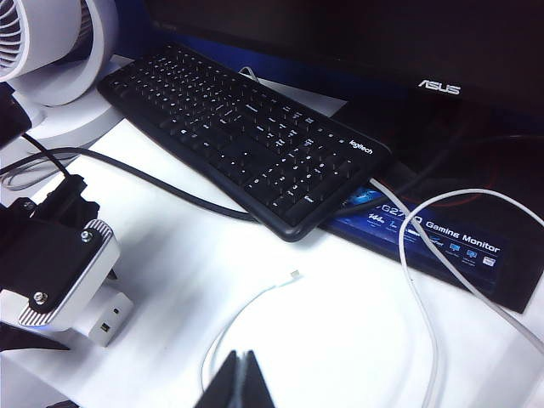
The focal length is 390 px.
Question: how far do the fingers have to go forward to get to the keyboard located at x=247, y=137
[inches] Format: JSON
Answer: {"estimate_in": 14.2}

